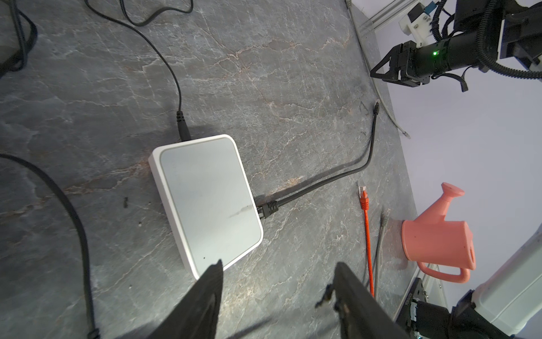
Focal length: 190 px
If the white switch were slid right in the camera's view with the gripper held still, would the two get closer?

yes

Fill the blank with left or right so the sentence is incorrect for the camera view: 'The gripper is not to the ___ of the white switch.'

right

